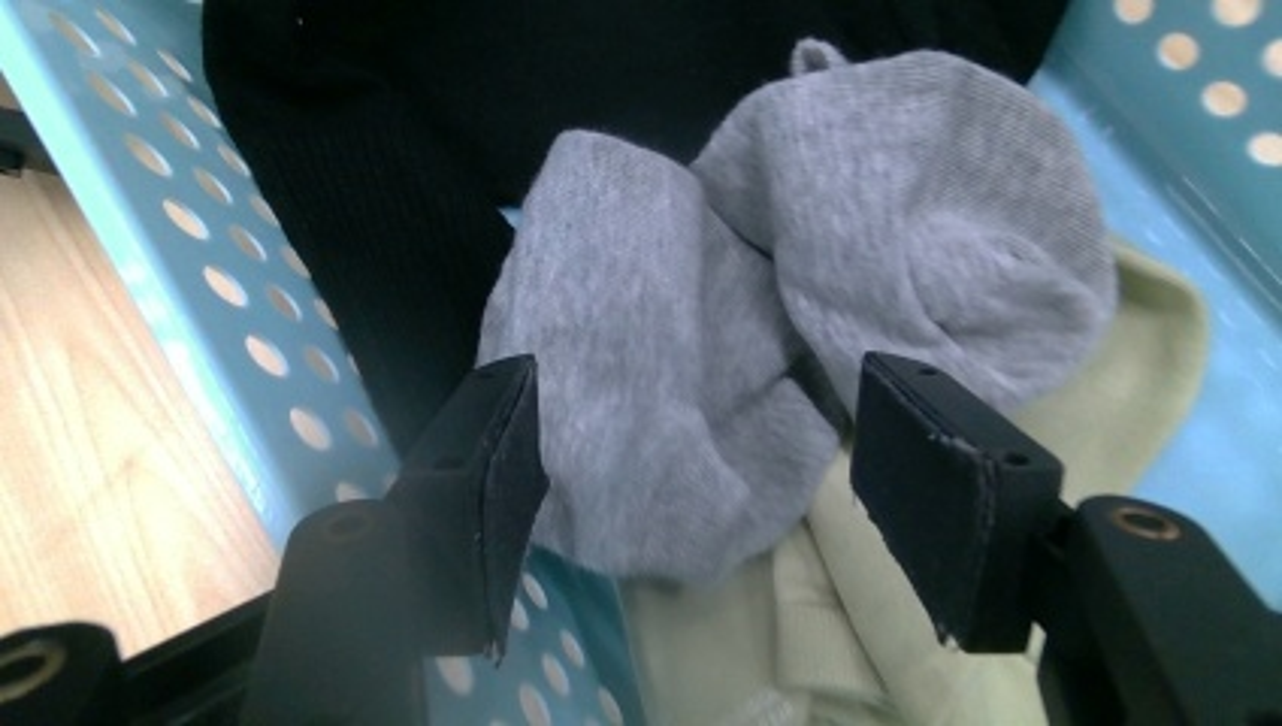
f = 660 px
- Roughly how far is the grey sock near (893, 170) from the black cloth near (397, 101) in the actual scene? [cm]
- The distance is about 12.7 cm.
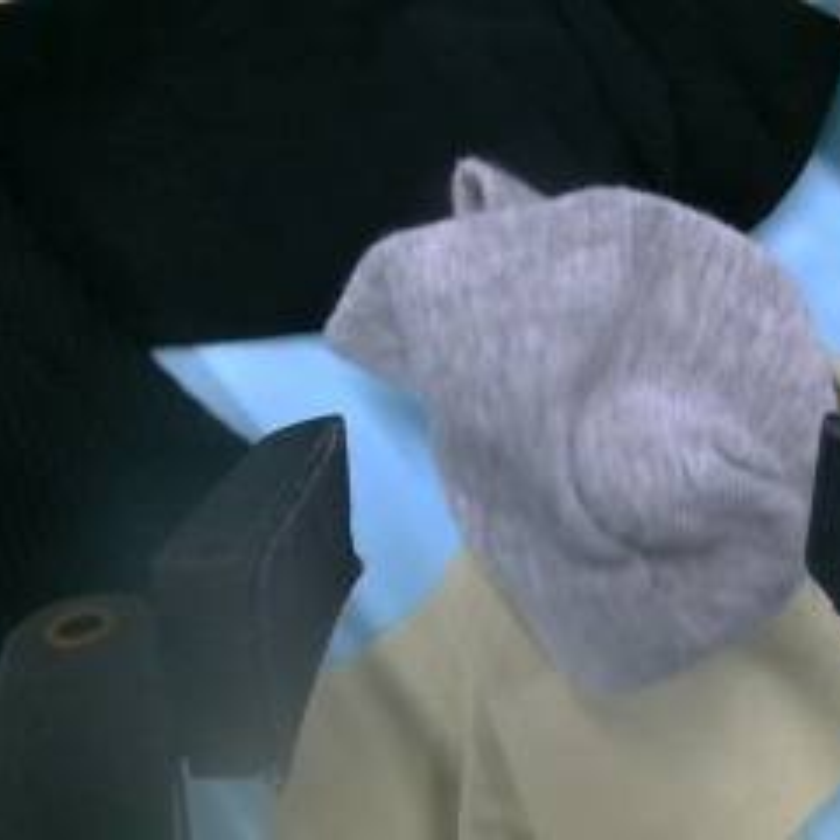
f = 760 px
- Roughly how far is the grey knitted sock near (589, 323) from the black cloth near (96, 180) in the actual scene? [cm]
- The distance is about 12.2 cm.
